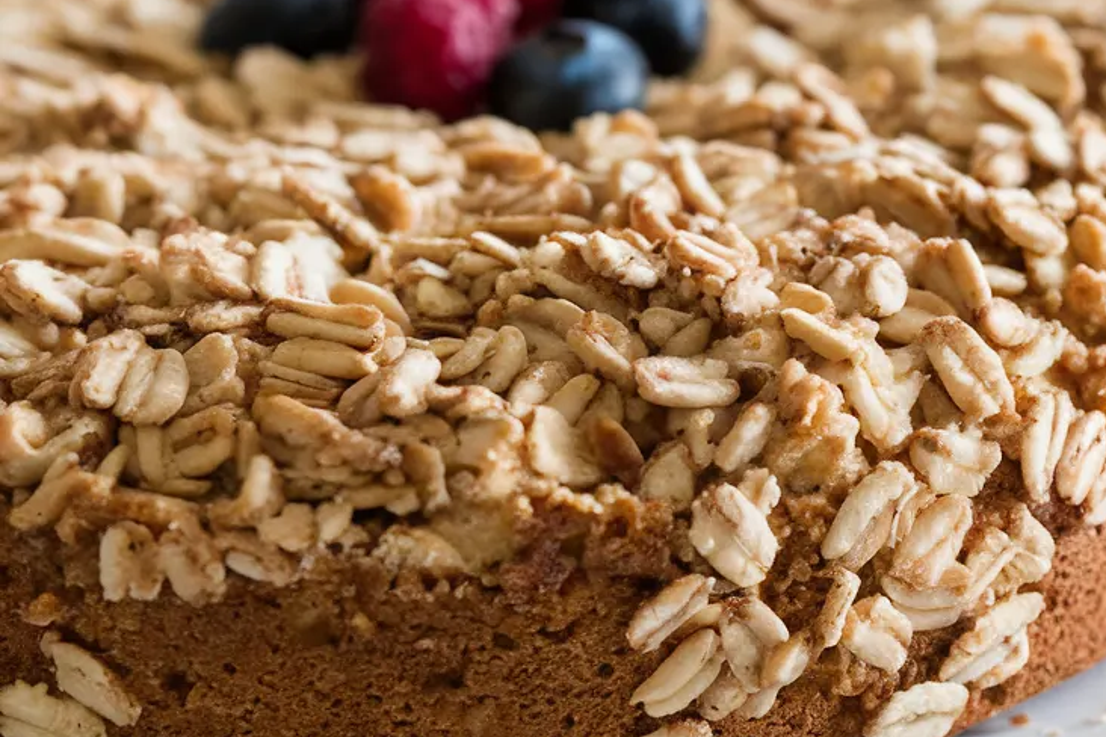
1. Measure longest side of the blueberry at <567, 76>. (Unit: m)
0.016
2. Checking: how far is the berry at <284, 11> from the blueberry at <567, 76> in m?
0.037
